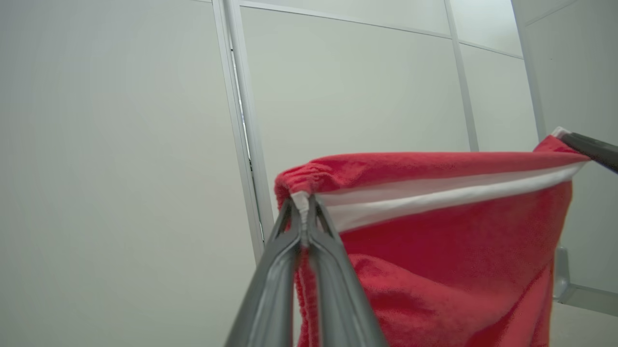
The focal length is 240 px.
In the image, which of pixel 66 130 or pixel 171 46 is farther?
pixel 171 46

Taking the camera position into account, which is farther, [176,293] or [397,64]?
[397,64]

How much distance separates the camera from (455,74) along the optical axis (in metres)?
1.09

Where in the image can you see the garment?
[434,241]

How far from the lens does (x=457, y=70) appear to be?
109.4 cm

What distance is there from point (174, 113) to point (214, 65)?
0.18m

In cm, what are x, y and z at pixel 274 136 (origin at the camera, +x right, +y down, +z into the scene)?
(-10.6, -14.2, 70.7)

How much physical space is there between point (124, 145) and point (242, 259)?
40.5 cm

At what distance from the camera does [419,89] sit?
97.6 cm

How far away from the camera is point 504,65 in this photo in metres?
1.14

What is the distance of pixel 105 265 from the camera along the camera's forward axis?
513 millimetres

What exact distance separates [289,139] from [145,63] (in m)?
0.42

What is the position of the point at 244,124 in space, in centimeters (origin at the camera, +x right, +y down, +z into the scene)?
(-18.8, -16.9, 67.5)

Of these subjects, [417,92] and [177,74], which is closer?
[177,74]

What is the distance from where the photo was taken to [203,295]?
1.962 feet

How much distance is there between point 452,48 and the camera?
3.573 ft

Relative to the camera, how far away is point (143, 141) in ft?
1.85

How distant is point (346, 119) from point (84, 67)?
717 mm
